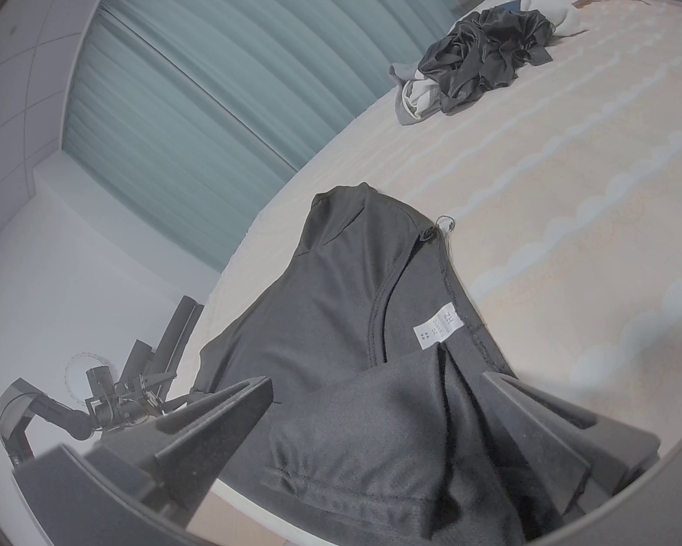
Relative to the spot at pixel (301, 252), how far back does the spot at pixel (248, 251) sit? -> 0.54 m.
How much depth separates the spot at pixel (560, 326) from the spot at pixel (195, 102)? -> 1.18 m.
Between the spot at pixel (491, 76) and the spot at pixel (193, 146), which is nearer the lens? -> The spot at pixel (491, 76).
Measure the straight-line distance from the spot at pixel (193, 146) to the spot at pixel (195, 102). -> 0.36 m.
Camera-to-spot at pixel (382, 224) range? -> 0.24 m.
